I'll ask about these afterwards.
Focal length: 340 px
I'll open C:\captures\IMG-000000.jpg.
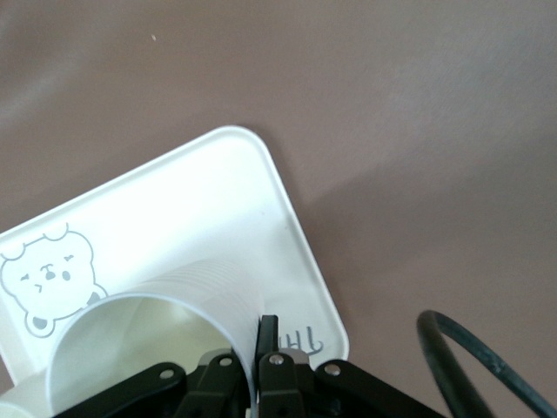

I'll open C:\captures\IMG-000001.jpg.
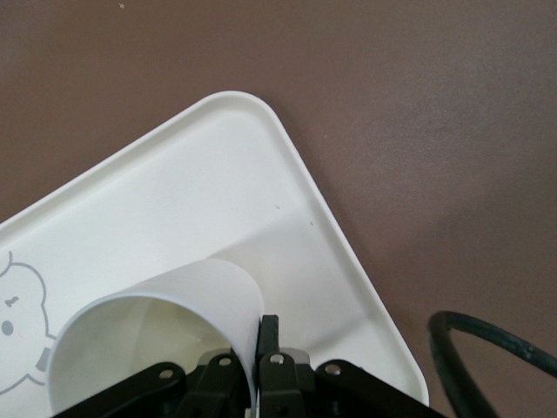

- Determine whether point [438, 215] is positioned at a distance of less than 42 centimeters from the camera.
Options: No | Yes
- Yes
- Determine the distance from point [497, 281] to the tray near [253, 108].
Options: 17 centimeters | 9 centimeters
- 17 centimeters
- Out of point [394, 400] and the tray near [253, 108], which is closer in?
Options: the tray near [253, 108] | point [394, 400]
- point [394, 400]
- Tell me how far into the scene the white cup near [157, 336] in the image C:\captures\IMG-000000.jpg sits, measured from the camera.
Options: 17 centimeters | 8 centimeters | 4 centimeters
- 17 centimeters
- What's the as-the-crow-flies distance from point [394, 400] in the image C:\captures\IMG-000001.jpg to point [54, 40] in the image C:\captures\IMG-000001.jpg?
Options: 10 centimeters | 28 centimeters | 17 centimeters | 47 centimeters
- 28 centimeters
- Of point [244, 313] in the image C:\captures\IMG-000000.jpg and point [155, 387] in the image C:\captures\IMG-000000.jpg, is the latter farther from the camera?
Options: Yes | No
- No
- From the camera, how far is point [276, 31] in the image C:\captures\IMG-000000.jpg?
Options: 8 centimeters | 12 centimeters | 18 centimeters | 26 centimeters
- 26 centimeters
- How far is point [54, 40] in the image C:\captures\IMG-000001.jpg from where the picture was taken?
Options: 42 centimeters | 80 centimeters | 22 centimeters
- 22 centimeters
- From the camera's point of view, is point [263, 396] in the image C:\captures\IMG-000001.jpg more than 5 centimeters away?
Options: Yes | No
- Yes
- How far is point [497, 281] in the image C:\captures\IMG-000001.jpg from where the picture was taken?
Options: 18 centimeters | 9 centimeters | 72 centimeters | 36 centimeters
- 18 centimeters
